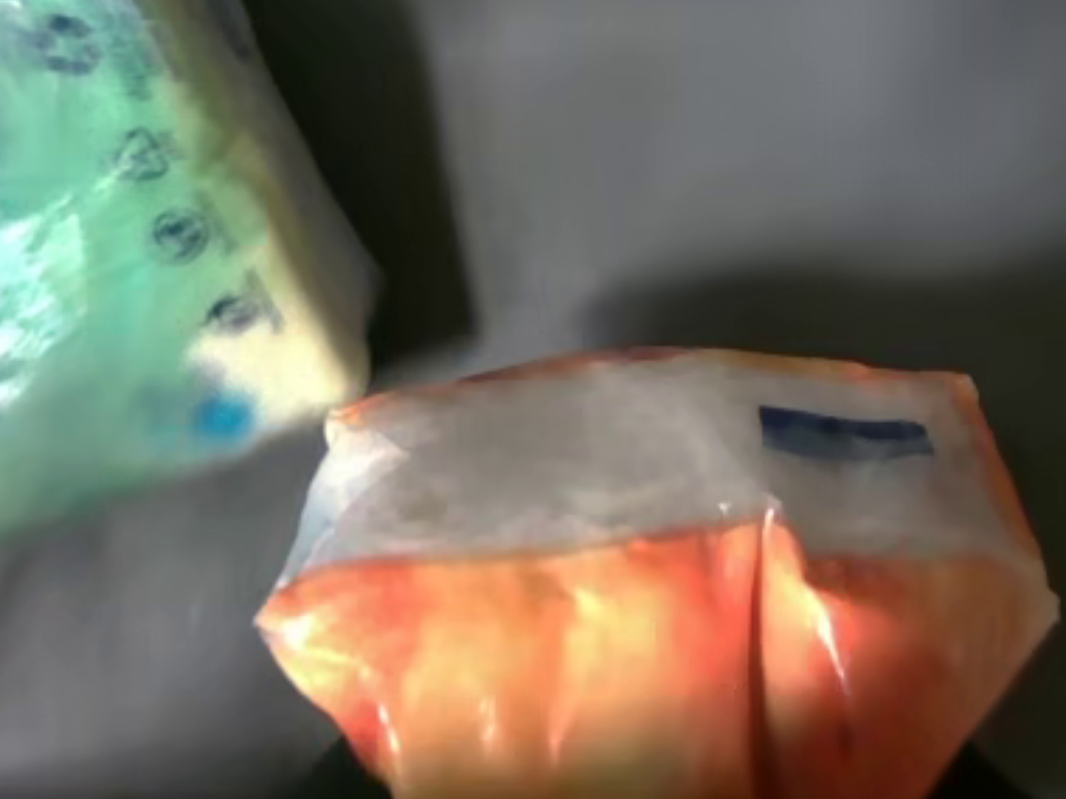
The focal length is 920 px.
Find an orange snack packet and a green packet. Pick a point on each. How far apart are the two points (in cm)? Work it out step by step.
Orange snack packet: at (662, 586), depth ≈ 6.2 cm
Green packet: at (49, 274), depth ≈ 7.6 cm
Gap in the image plane ≈ 5.5 cm
Depth gap = 7.6 - 6.2 = 1.4 cm
Total distance = √(gap in the image plane² + depth gap²) = √(5.5² + 1.4²) = 5.7 cm
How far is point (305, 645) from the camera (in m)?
0.062
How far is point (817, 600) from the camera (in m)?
0.060
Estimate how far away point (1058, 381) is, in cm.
10.4
